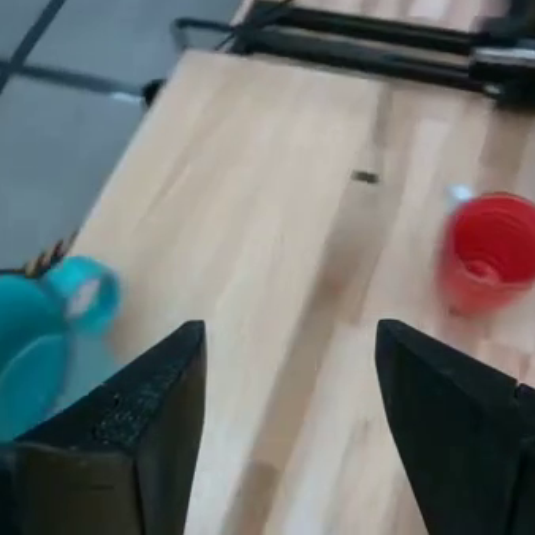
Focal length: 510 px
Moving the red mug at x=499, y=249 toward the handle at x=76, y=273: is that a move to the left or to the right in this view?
Left
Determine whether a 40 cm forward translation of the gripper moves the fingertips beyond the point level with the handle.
Yes
